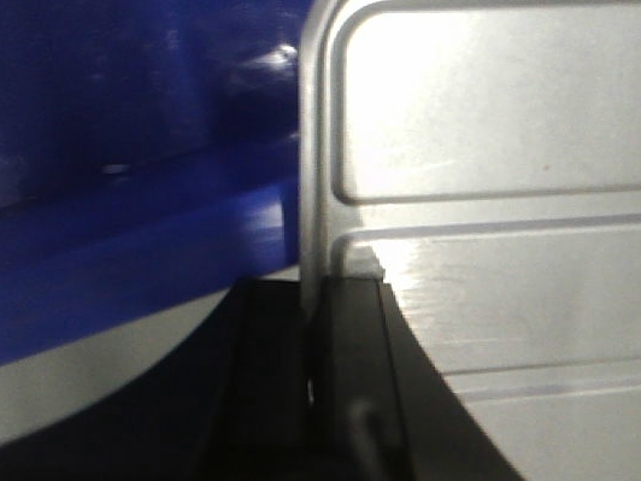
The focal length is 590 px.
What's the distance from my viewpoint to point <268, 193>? approximately 12.4 cm
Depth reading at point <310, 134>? approximately 11.0 cm
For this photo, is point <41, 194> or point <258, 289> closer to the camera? point <258, 289>
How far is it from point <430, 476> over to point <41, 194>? approximately 24.8 cm
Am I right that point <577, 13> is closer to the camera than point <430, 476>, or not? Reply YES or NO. NO
